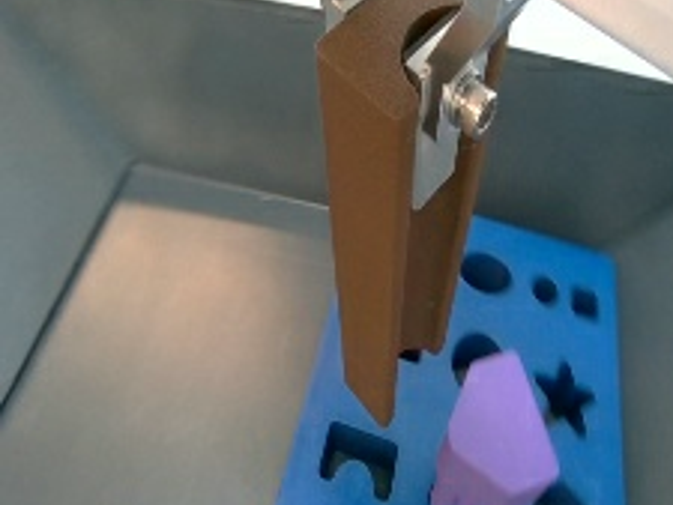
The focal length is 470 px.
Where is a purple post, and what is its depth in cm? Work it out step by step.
Position in the image: (495, 455)
Opposite edges: (438, 461), (541, 423)
Span in pixels = sqrt((541 - 438)**2 + (461 - 423)**2) = 110 px
Real span ~ 5.6 cm
Distance = focal length * real span / span in pixels = 470 * 5.6 / 110 = 23.9 cm
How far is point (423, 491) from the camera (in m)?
0.317
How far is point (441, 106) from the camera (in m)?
0.116
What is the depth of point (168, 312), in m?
0.427
